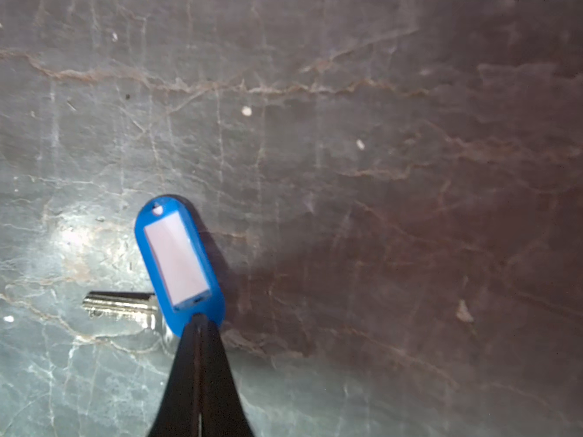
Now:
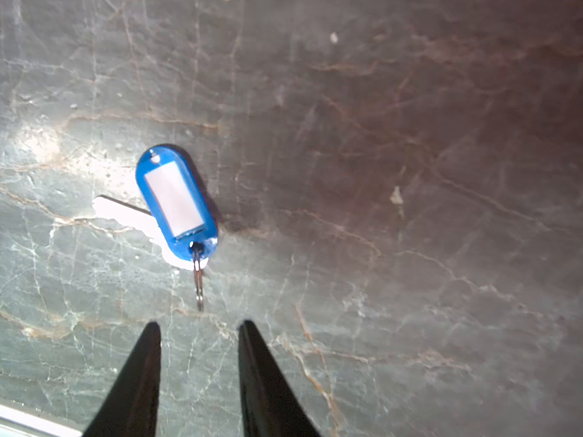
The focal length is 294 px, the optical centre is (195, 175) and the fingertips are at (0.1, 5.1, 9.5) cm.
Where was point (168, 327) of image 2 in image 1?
out of view
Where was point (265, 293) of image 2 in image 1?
[316, 436]
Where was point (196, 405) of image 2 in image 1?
out of view
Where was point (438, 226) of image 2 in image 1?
[527, 350]
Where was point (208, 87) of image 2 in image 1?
[233, 196]
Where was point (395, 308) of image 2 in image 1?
out of view
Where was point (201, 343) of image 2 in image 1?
out of view
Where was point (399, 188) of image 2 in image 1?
[464, 303]
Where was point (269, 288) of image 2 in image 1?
[320, 428]
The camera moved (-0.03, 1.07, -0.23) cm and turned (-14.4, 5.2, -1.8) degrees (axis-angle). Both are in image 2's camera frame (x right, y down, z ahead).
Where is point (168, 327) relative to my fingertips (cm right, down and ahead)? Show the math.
Match in image 1: out of view, so can't triangulate
Depth by eye ~ 14.4 cm
Right of the camera ~ -1.3 cm
Down from the camera ~ 7.0 cm
From the fingertips = (right, down, depth) - fingertips = (-1.3, 7.0, 14.4) - (0.1, 5.1, 9.5) = (-1.4, 1.9, 4.9) cm
Between the fingers? no
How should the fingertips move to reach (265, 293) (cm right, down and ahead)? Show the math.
Match in image 1: (316, 436)
Lens distortion: small, but non-square pixels can throw off triangulation
Depth by eye ~ 13.4 cm
Right of the camera ~ 3.2 cm
Down from the camera ~ 5.0 cm
From the fingertips = (right, down, depth) - fingertips = (3.2, 5.0, 13.4) - (0.1, 5.1, 9.5) = (3.1, -0.1, 3.9) cm
Between the fingers? no
